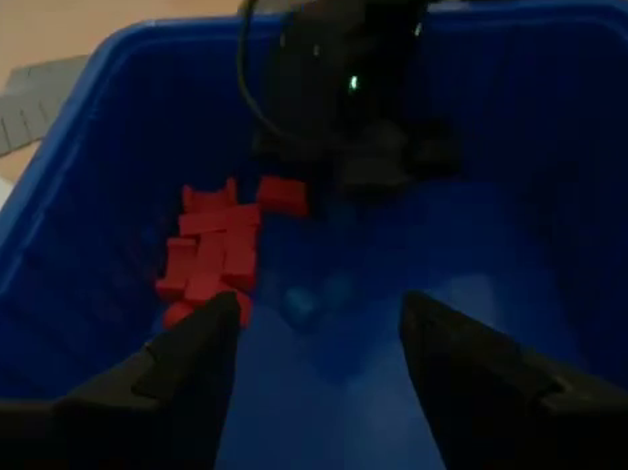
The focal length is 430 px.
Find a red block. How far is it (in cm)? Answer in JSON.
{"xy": [282, 195], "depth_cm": 47.0}
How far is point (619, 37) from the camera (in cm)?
30.9
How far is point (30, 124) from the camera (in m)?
0.684
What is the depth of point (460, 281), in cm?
42.4
